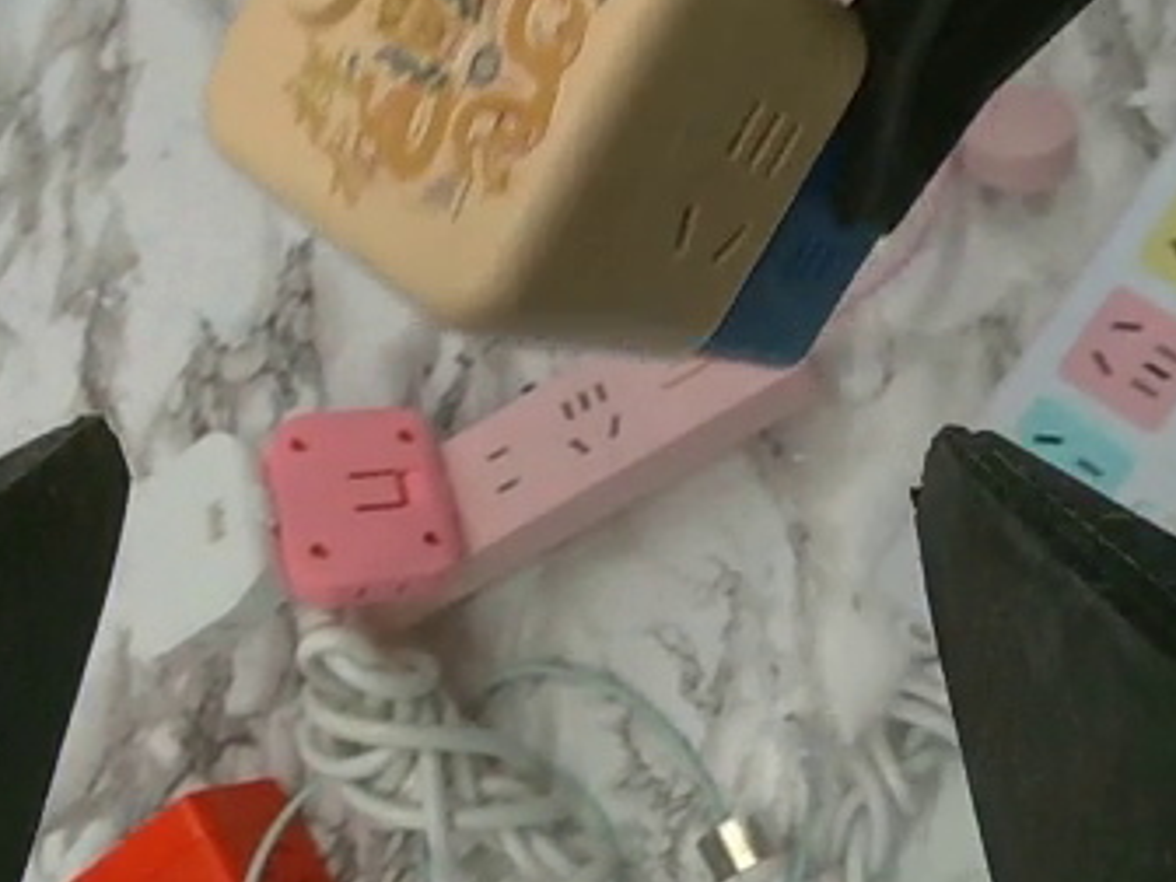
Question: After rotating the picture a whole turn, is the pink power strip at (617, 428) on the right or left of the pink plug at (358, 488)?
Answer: Right

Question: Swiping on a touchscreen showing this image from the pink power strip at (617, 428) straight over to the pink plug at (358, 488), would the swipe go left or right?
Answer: Left

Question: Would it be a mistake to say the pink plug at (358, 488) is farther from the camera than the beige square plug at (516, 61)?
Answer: No

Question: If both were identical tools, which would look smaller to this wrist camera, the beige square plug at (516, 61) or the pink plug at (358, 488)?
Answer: The pink plug

